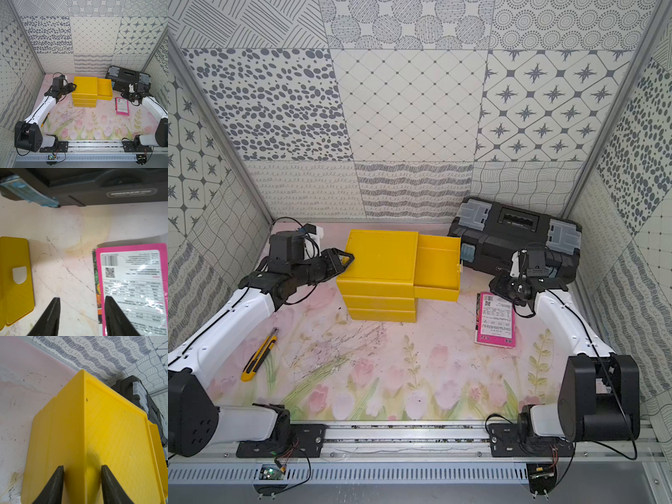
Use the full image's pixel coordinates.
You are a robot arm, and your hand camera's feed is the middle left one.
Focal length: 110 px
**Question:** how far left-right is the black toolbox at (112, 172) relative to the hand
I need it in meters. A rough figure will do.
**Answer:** right 0.03 meters

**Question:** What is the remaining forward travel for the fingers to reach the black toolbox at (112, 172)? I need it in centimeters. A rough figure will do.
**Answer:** 5 centimeters

